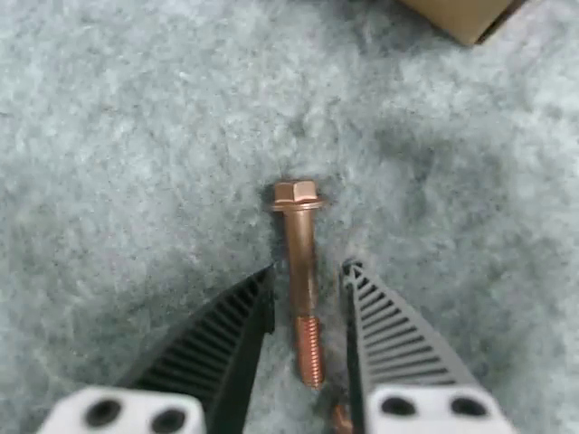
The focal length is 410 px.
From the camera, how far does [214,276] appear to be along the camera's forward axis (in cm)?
14.9

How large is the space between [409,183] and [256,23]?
0.078 metres

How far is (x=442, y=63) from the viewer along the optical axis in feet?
0.456

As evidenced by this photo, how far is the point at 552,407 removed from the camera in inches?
5.46

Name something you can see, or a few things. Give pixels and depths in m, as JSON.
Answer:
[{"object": "carpet", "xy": [126, 118], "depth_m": 0.150}, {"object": "bolt", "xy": [297, 238], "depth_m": 0.138}]

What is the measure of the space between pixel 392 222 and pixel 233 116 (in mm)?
67

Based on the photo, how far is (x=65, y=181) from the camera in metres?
0.153

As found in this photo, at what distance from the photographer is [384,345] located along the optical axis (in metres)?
0.092

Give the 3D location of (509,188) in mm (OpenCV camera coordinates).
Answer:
(73, -10, 136)

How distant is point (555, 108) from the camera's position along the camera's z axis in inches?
5.32

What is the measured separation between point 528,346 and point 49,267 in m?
0.175

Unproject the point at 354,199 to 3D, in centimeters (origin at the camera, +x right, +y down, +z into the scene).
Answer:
(2.2, -0.7, 14.0)

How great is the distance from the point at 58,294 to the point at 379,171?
12.8 cm

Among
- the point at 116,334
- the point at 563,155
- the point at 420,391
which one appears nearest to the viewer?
the point at 420,391

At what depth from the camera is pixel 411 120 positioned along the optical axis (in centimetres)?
13.9

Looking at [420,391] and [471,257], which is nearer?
[420,391]

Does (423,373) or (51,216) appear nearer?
(423,373)

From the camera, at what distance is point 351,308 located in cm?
10.9
